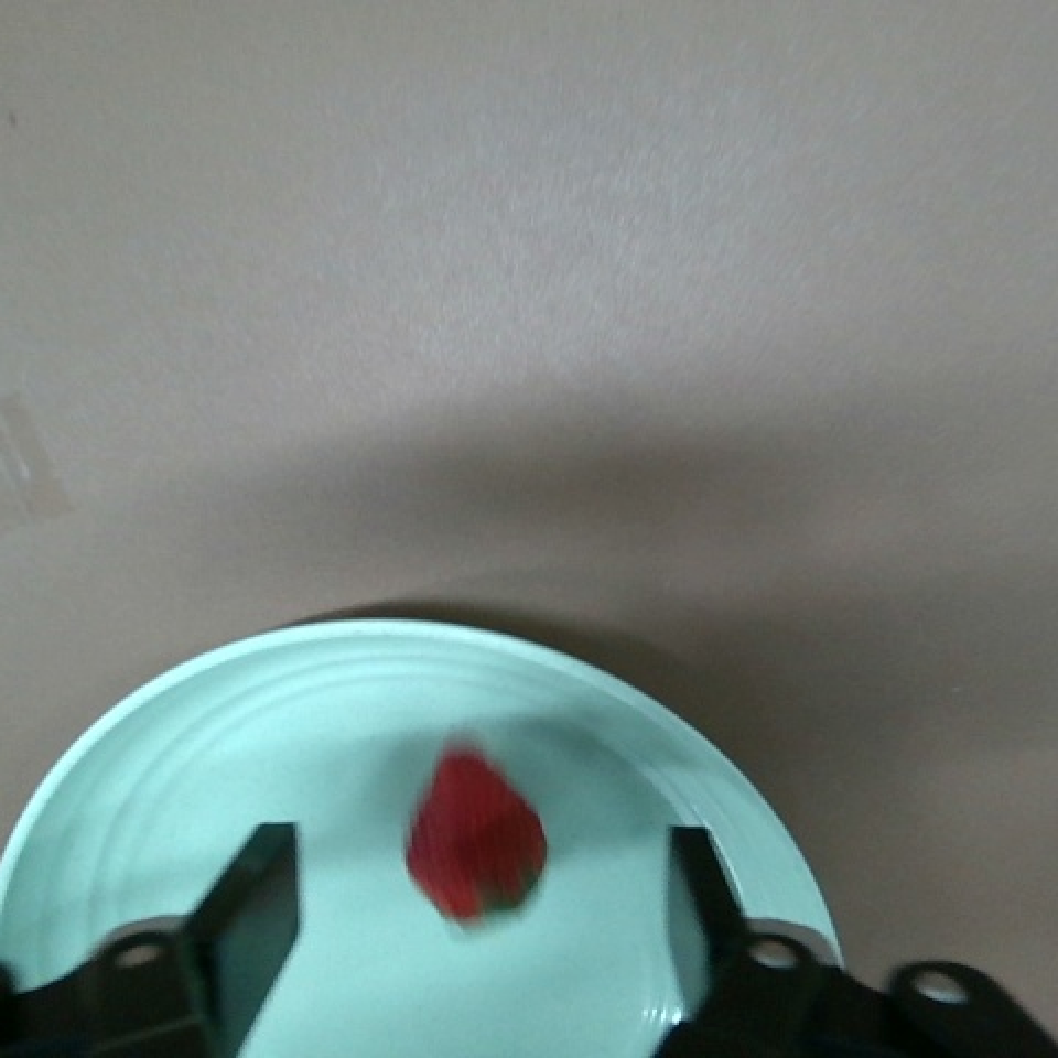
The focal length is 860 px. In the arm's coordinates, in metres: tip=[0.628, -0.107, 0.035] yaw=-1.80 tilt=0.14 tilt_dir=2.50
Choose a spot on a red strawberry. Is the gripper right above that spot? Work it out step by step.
Red strawberry: at (477, 849)
Where the gripper would land: (494, 801)
Gap right in the image ~ -0.003 m
Gap up in the image ~ -0.007 m
Image right, in the arm's axes = (cos(yaw), sin(yaw)) = (cos(-1.80), sin(-1.80)) = (-0.227, -0.974)
Image up, in the arm's axes = (-sin(yaw), cos(yaw)) = (0.974, -0.227)
Move = gap right * image right + gap up * image up = -0.003 * (-0.227, -0.974) + (-0.007) * (0.974, -0.227) = (-0.006, 0.005) m
Target = tip + move = (0.628, -0.107) + (-0.006, 0.005) = (0.622, -0.102) m
Distance to move = sqrt((-0.006)**2 + 0.005**2) = 0.008 m
Lined up (within 0.02 m)? 0.008 < 0.02, so yes
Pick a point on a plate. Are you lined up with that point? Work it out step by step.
Plate: at (311, 726)
Where the gripper would land: (494, 801)
Gap right in the image ~ -0.044 m
Gap up in the image ~ 0.012 m
Image right, in the arm's axes = (cos(yaw), sin(yaw)) = (cos(-1.80), sin(-1.80)) = (-0.227, -0.974)
Image up, in the arm's axes = (-sin(yaw), cos(yaw)) = (0.974, -0.227)
Move = gap right * image right + gap up * image up = -0.044 * (-0.227, -0.974) + 0.012 * (0.974, -0.227) = (0.022, 0.040) m
Target = tip + move = (0.628, -0.107) + (0.022, 0.040) = (0.650, -0.067) m
Distance to move = sqrt(0.022**2 + 0.040**2) = 0.046 m
Lined up (within 0.02 m)? 0.046 >= 0.02, so no
